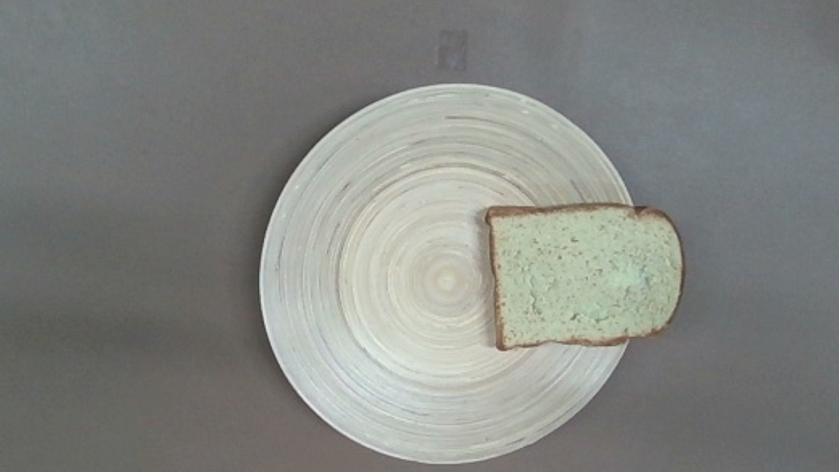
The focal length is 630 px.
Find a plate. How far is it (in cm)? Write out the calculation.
Location: (377, 284)
Edge pixels: (435, 463), (451, 86)
Apparent size = sqrt((451 - 435)**2 + (463 - 86)**2) = 377 px
True size ~ 29.8 cm
Distance = focal length * true size / apparent size = 630 * 29.8 / 377 = 49.8 cm
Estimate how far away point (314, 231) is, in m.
0.48
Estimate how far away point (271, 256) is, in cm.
47.4
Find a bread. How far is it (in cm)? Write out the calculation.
Location: (588, 274)
Edge pixels: (495, 278), (683, 271)
Apparent size = sqrt((683 - 495)**2 + (278 - 271)**2) = 188 px
True size ~ 13.9 cm
Distance = focal length * true size / apparent size = 630 * 13.9 / 188 = 46.6 cm
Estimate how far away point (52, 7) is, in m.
0.45
